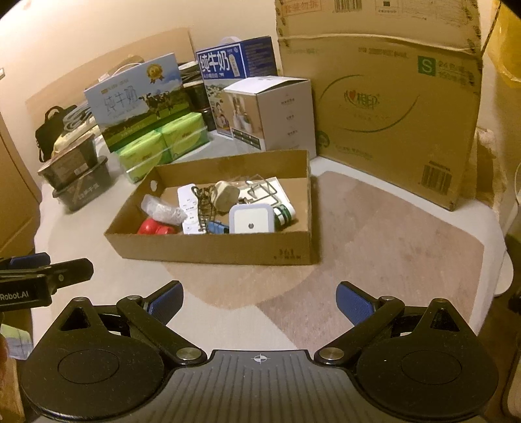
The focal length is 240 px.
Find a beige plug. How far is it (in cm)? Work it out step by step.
Pixel: (225, 194)
Opposite edges: (219, 211), (230, 183)
Size in pixels = sqrt((230 - 219)^2 + (211 - 183)^2) = 30 px
Real size: about 5.2 cm
Distance from the camera = focal length * real size / size in pixels = 240 * 5.2 / 30 = 41.6 cm
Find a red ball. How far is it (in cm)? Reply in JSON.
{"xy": [149, 226], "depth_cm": 37.6}
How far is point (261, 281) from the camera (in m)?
0.318
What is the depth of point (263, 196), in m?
0.442
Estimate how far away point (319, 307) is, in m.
0.277
